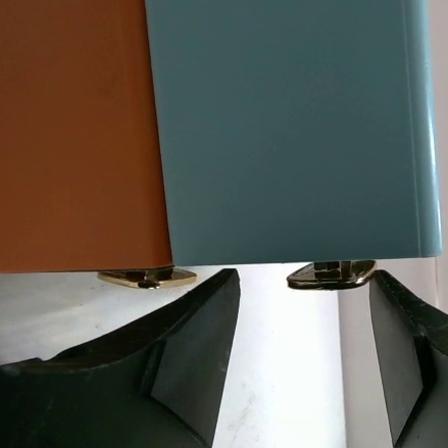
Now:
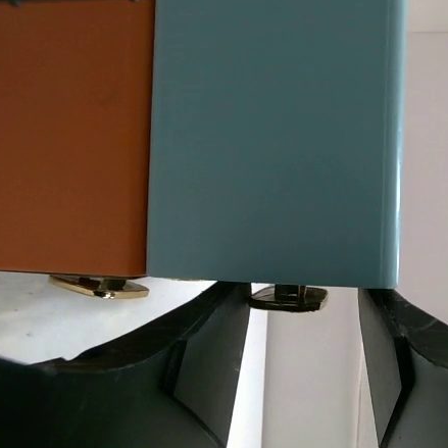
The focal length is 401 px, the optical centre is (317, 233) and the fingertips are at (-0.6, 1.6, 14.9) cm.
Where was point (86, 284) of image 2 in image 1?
[131, 276]
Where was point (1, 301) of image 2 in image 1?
[67, 298]
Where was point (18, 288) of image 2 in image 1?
[80, 284]
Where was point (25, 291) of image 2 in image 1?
[87, 286]
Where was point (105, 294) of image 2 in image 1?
[149, 285]
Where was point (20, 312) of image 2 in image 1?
[86, 306]
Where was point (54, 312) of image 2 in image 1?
[118, 304]
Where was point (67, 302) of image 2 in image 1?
[127, 293]
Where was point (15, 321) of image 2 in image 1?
[83, 315]
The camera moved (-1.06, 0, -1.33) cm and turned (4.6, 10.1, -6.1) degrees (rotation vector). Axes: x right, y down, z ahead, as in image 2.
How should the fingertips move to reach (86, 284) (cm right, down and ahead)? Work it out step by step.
Match in image 1: (131, 276)
Lens distortion: small
Corrected for the turn = (131, 276) rotated by (-4.6, -10.1, 6.1) degrees = (28, 289)
Shift in x = 28 - 86 = -58 px
Pixels from centre = 28 - 317 = -289 px
Depth = (focal length * move right - pixels from centre * move ahead) / shift = (401 * (-1.06) - (-289) * (-1.33)) / (-58) = (-425.06 - 384.37) / (-58) = -809.43 / (-58) = 14.0 cm
Right of the camera = (x - centre x) * depth / focal length = (86 - 317) * 14.0 / 401 = -8.1 cm
Down from the camera = (y - centre y) * depth / focal length = (284 - 233) * 14.0 / 401 = 1.8 cm
From the fingertips = (right, down, depth) - fingertips = (-8.1, 1.8, 14.0) - (-0.6, 1.6, 14.9) = (-7.5, 0.2, -0.9) cm
If I closed now, would that point be between the fingertips? no
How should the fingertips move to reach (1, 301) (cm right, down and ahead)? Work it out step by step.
Match in image 1: (67, 298)
Lens distortion: small
Corrected for the turn = (67, 298) rotated by (-4.6, -10.1, 6.1) degrees = (-58, 308)
Shift in x = -58 - 1 = -59 px
Pixels from centre = -58 - 317 = -375 px
Depth = (focal length * move right - pixels from centre * move ahead) / shift = (401 * (-1.06) - (-375) * (-1.33)) / (-59) = (-425.06 - 498.75) / (-59) = -923.81 / (-59) = 15.7 cm
Right of the camera = (x - centre x) * depth / focal length = (1 - 317) * 15.7 / 401 = -12.4 cm
Down from the camera = (y - centre y) * depth / focal length = (301 - 233) * 15.7 / 401 = 2.7 cm
From the fingertips = (right, down, depth) - fingertips = (-12.4, 2.7, 15.7) - (-0.6, 1.6, 14.9) = (-11.8, 1.1, 0.8) cm
If I closed now, would that point be between the fingertips? no
